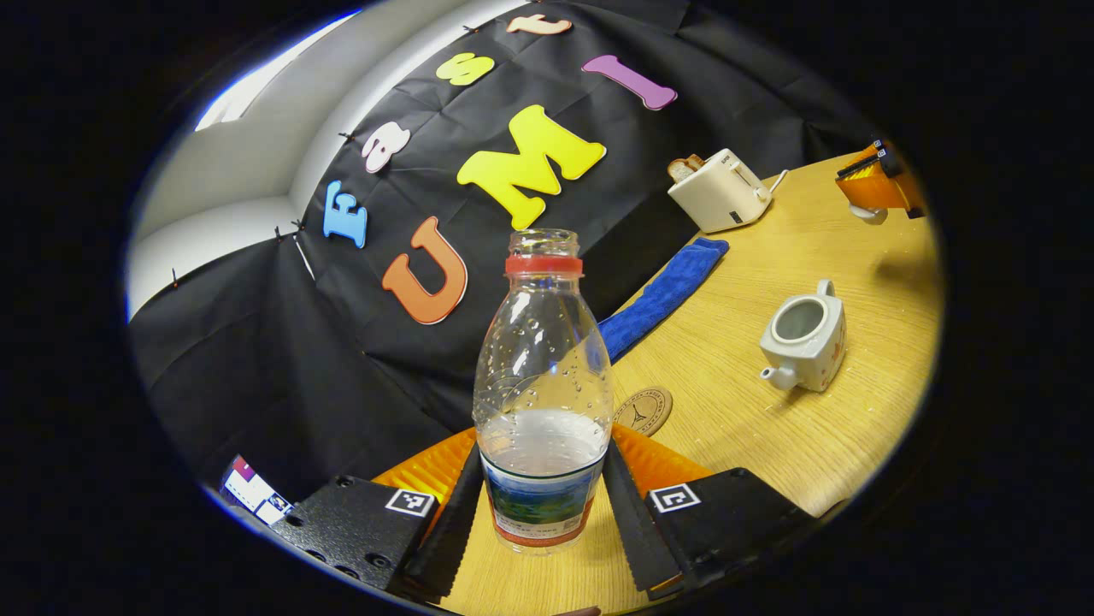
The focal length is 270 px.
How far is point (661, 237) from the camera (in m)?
0.60
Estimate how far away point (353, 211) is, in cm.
74.6
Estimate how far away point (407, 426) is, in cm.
68.5
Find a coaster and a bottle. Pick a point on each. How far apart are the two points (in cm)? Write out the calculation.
Coaster: pixel (644, 413), depth ~ 26.8 cm
Bottle: pixel (541, 411), depth ~ 9.3 cm
Offset across the image ~ 13.8 cm
Depth offset = 26.8 - 9.3 = 17.5 cm
Straight-line distance = sqrt(offset across the image**2 + depth offset**2) = sqrt(13.8**2 + 17.5**2) = 22.3 cm
